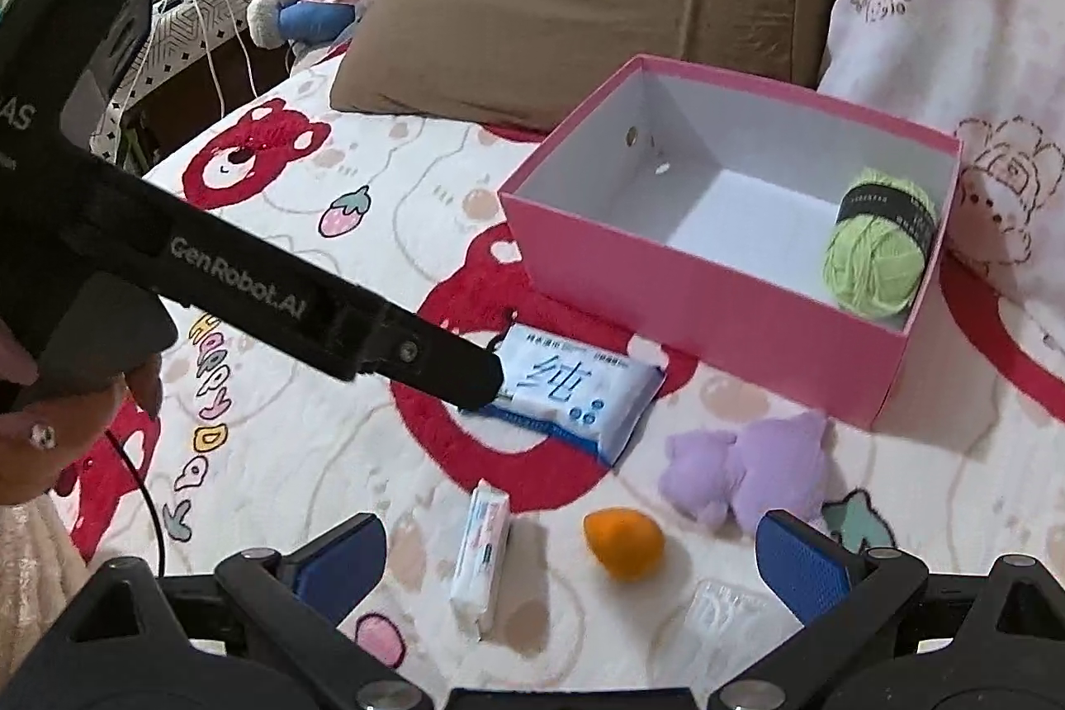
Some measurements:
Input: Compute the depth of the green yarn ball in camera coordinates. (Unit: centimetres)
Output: 37.6 cm
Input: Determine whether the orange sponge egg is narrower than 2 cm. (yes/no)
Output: No
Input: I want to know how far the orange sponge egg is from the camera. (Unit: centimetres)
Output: 33.8 cm
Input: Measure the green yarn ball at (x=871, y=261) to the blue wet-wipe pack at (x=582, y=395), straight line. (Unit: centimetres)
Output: 21.8 cm
